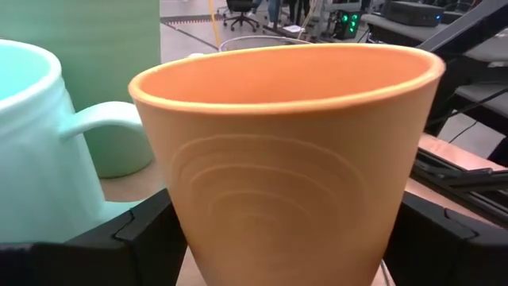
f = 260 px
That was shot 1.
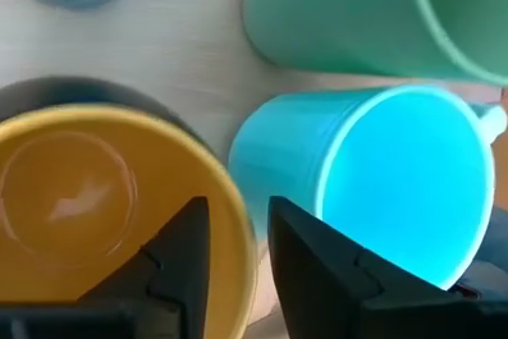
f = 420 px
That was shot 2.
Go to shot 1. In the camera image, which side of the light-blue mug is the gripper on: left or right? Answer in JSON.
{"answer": "right"}
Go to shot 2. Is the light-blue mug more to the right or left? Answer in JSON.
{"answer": "right"}
